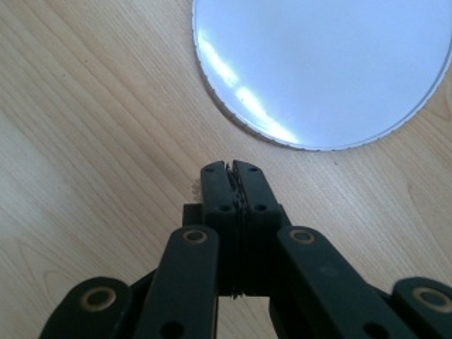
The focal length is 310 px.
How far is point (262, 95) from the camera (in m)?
0.197
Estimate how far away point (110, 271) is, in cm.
21.9
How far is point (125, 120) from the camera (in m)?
0.212
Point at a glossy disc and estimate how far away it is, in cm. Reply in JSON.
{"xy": [325, 68], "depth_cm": 19.9}
